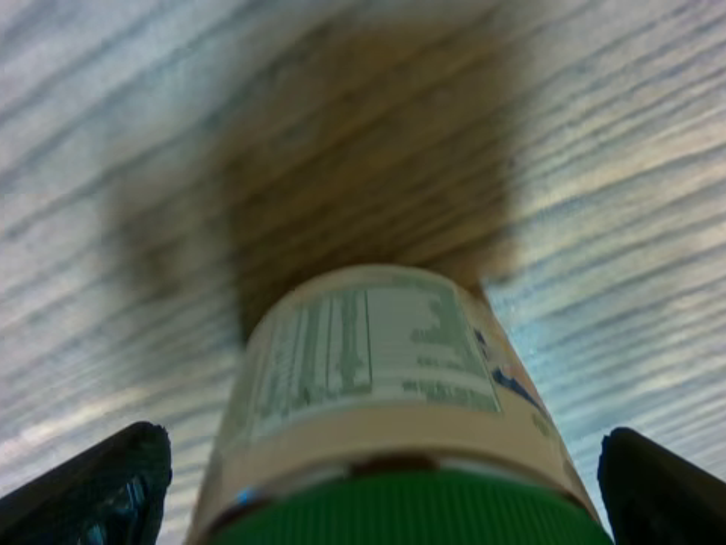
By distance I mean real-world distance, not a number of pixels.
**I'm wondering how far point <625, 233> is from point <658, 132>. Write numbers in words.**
one inch

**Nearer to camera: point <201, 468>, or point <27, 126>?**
point <27, 126>

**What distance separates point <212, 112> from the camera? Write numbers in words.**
four inches

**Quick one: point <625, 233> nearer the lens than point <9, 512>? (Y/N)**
N

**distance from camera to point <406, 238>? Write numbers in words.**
four inches

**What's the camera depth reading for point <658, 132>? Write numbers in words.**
four inches

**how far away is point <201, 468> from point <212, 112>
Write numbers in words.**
four inches

